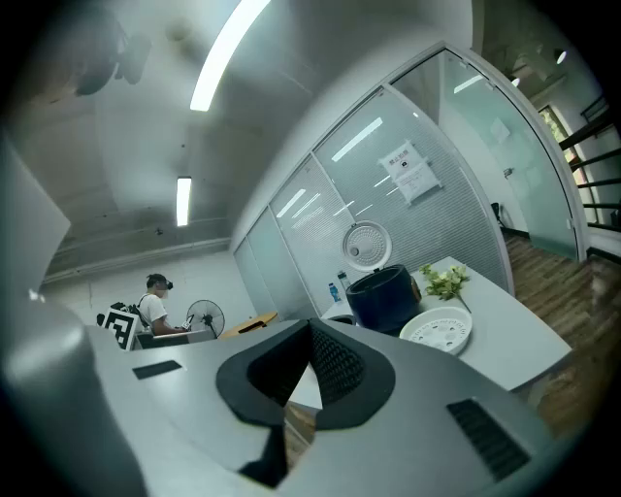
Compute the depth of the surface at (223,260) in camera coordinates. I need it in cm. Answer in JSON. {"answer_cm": 356.8}
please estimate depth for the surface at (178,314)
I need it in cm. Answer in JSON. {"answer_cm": 242.9}
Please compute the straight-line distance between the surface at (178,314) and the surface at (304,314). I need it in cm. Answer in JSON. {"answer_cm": 284.2}
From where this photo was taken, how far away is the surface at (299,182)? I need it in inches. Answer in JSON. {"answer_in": 72.2}
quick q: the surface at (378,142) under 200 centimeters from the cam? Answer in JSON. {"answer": true}
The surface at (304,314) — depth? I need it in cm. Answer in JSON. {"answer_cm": 225.1}
